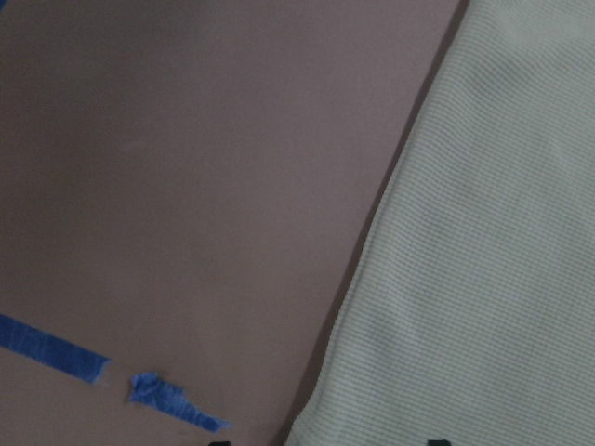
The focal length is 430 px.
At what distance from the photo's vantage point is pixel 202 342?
6.25 inches

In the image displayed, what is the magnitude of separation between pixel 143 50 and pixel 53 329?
10.6 centimetres

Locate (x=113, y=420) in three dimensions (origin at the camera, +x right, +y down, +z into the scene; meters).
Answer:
(-0.065, 0.069, 0.153)

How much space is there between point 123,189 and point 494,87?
153 millimetres

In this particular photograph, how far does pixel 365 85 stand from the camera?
17.2 cm

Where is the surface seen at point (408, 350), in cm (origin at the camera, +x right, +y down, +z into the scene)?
(4.3, 4.9, 16.9)

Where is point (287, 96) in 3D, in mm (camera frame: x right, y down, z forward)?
(-4, -50, 167)

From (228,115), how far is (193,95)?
0.58 inches

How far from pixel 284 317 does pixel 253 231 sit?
34 mm

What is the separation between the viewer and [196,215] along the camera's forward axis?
6.31 inches

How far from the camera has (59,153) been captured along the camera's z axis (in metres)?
0.15

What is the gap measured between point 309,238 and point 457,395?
8.6cm

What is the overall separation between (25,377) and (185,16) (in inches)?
5.61

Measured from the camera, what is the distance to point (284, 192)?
0.17m

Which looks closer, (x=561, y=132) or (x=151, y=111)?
(x=151, y=111)

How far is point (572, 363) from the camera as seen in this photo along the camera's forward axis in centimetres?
17.8

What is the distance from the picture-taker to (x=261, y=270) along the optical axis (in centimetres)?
16.3

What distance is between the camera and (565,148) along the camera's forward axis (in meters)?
0.18

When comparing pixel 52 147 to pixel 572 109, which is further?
pixel 572 109

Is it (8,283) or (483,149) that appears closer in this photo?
(8,283)

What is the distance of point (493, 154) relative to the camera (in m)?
0.18
